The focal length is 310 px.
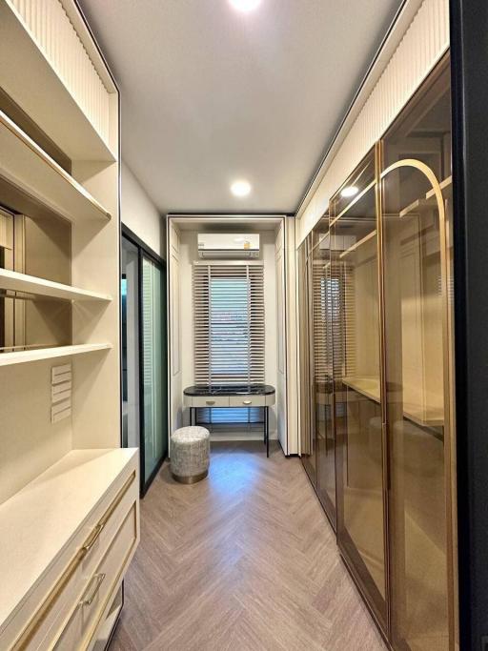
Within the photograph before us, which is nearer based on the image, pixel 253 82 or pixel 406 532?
pixel 406 532

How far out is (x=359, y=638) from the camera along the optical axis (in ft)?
4.87

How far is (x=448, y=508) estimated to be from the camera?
3.34 ft

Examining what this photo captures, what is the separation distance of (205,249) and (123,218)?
150cm

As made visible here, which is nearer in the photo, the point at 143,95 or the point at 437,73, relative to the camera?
the point at 437,73

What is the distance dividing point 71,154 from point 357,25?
1.41 meters

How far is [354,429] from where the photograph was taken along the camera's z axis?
1812mm

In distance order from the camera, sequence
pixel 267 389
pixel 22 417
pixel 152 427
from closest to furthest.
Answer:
pixel 22 417 < pixel 152 427 < pixel 267 389

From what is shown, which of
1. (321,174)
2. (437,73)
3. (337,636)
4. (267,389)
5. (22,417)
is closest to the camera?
(437,73)

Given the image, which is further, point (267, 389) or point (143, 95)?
point (267, 389)

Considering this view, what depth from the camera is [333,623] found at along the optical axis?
61.5 inches

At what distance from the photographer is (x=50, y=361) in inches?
55.7

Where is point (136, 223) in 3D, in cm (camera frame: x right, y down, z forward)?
(-91, -86, 264)

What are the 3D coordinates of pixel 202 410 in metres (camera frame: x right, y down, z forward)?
(-0.53, 1.09, 4.00)

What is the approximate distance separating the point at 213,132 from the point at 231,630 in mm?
2760

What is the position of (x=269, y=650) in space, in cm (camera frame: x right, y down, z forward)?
(12, 150, 144)

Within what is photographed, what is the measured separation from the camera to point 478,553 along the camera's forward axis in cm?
34

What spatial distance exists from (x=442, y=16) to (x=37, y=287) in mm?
1556

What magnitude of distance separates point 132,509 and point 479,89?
6.03 ft

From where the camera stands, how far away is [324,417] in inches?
95.7

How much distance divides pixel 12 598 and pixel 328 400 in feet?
6.42

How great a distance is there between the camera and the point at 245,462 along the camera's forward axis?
3.39 metres

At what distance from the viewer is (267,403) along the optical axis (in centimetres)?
360
